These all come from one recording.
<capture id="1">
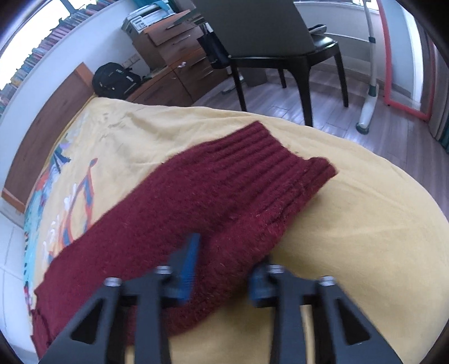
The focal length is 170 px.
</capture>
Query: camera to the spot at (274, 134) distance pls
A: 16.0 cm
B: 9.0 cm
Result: A
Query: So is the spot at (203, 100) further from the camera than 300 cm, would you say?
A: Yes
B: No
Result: B
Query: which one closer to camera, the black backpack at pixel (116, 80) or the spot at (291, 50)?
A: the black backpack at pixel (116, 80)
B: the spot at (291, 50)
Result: B
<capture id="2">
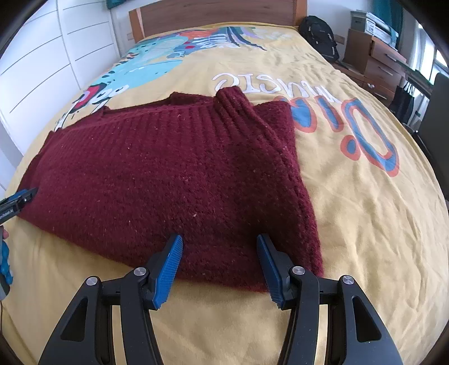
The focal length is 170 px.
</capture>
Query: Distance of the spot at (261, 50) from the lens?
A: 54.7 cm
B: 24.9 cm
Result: A
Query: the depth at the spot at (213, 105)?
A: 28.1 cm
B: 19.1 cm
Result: B
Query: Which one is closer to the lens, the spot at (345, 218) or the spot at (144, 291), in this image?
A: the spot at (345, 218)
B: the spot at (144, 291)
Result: B
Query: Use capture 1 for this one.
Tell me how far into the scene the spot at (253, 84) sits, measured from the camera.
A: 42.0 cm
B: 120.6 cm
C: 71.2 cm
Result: B
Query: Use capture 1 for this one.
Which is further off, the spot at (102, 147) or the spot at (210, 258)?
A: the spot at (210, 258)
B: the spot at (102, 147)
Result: B
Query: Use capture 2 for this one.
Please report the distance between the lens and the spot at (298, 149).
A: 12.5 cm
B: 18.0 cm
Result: B
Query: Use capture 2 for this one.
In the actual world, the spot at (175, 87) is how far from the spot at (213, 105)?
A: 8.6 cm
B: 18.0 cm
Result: B
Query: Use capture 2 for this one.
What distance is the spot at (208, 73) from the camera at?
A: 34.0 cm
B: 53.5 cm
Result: A
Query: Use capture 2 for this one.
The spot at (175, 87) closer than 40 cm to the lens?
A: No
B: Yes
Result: B
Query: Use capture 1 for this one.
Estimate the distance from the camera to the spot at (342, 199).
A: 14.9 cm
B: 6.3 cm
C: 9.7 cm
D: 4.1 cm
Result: C
